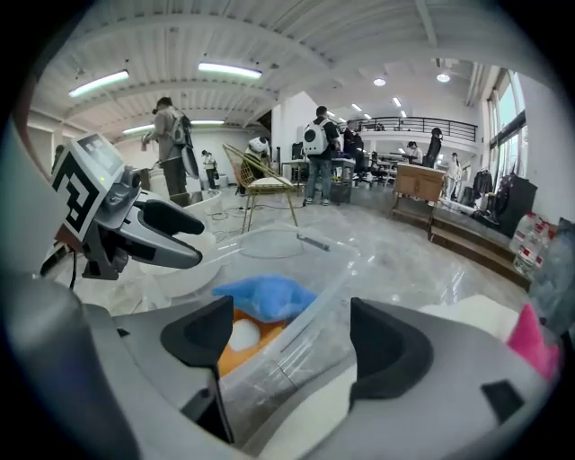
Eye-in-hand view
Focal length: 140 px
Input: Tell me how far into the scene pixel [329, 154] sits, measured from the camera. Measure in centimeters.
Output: The estimated depth of pixel [329, 154] from the camera is 187.5 centimeters.
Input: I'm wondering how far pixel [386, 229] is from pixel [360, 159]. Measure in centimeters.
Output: A straight line from pixel [360, 159] to pixel [386, 229] would be 211.1 centimeters long.
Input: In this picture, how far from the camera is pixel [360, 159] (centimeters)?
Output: The estimated depth of pixel [360, 159] from the camera is 266.6 centimeters.
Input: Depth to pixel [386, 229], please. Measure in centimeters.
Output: The depth of pixel [386, 229] is 137.7 centimeters.
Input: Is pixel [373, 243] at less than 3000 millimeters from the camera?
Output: yes
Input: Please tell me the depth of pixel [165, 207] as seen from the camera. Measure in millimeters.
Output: The range from the camera to pixel [165, 207] is 154 millimeters.
